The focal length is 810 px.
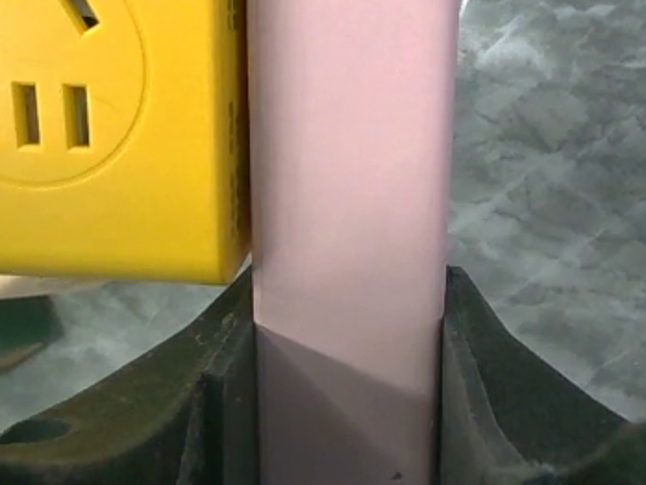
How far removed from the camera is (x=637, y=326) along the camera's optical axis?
0.25m

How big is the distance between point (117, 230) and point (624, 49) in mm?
194

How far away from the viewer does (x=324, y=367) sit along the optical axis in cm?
11.6

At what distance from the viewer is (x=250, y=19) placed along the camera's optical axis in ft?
0.33

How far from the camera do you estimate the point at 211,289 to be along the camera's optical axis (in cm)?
31.3

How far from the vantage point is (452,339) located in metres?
0.10

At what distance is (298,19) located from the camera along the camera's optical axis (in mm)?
99

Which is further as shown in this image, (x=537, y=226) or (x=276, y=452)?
(x=537, y=226)

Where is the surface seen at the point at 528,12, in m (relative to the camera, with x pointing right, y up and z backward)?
(0.068, 0.076, -0.255)

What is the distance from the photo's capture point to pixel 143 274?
0.11 meters

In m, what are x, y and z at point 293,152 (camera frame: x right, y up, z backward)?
(-0.004, 0.012, -0.105)

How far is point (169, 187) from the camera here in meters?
0.10

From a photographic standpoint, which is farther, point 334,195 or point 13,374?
point 13,374

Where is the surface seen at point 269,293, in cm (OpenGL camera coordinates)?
(-0.7, -0.7, -11.3)

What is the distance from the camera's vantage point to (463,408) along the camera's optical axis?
0.275 ft

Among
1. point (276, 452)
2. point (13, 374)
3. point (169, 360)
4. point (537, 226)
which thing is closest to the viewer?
point (169, 360)

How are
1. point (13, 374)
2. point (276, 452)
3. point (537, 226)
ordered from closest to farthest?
point (276, 452)
point (537, 226)
point (13, 374)

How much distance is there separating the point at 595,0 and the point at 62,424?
0.22 metres

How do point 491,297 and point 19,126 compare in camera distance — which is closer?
point 19,126

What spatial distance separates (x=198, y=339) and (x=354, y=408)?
2.6 cm

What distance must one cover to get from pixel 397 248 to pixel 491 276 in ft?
0.54

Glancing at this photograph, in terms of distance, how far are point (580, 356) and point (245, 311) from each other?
0.17m
